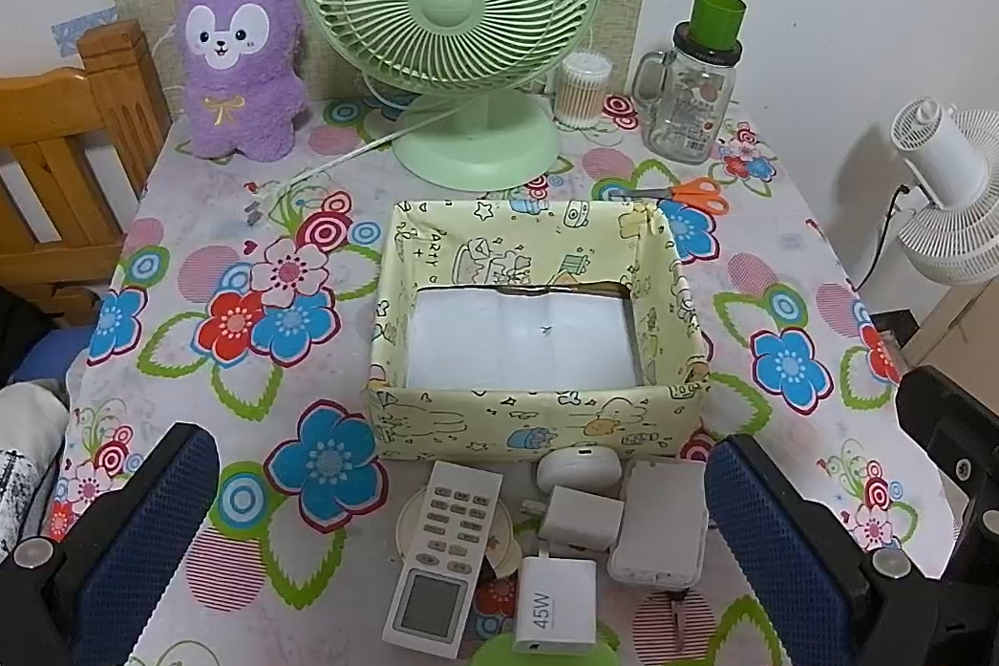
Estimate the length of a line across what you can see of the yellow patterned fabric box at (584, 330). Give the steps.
Real size ≈ 19.8 cm
Edges: (374, 333), (701, 329)
Apparent size = √((701 − 374)² + (333 − 329)²) = 327 px
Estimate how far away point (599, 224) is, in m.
0.41
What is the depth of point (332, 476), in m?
0.37
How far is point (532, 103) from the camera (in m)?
0.62
